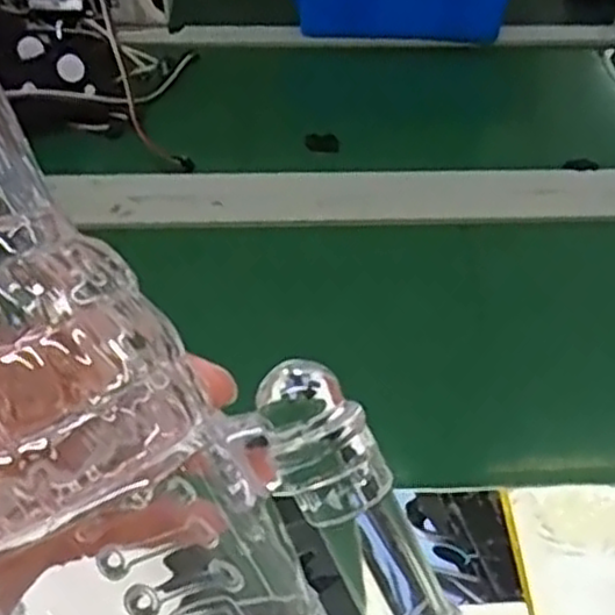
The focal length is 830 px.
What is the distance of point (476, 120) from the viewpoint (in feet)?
3.698

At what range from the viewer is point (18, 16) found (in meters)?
0.933

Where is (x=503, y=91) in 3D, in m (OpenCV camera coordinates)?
(0.259, -0.283, 1.107)

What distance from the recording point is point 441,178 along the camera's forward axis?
0.802 meters

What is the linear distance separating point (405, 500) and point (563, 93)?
0.766m

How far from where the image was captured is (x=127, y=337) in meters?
0.178

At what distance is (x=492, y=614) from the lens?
44.7cm

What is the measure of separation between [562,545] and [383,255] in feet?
1.254

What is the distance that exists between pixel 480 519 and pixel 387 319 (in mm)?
362

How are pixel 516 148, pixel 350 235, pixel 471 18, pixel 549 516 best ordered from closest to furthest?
pixel 549 516
pixel 350 235
pixel 471 18
pixel 516 148

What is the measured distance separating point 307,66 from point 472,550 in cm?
71.4

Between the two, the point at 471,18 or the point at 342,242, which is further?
the point at 471,18

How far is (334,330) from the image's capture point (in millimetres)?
844

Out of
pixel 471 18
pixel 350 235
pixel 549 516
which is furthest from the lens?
pixel 471 18

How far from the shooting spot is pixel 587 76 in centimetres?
108.8

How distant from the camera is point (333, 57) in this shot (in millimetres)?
1046

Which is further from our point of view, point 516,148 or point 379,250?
point 516,148

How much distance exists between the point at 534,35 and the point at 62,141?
1.905 feet

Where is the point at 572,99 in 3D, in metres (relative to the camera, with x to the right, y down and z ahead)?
(0.349, -0.272, 1.102)

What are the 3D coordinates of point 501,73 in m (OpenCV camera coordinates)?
(0.252, -0.301, 1.093)

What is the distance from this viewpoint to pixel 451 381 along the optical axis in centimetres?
89.0

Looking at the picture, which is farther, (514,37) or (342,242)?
(514,37)

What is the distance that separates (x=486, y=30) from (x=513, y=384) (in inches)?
17.36
